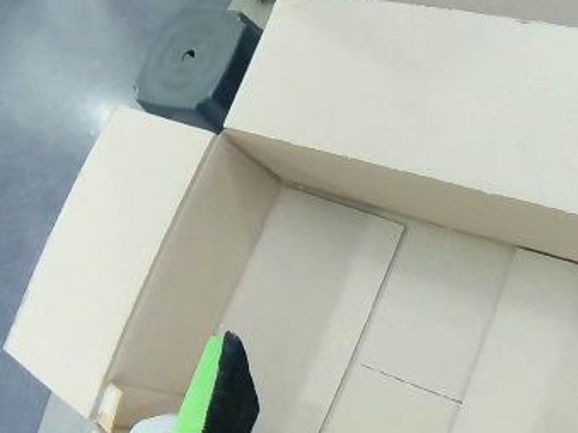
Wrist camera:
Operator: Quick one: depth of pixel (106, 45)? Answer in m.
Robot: Around 2.213 meters.
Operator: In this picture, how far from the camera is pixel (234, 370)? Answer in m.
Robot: Around 0.137 meters.
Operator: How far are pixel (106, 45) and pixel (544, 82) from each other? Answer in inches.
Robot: Around 83.5 inches.
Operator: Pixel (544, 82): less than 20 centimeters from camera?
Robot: No.
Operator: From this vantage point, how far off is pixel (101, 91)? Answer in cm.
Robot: Around 213.5 centimeters.
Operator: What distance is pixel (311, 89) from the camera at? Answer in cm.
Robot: Around 43.6 centimeters.
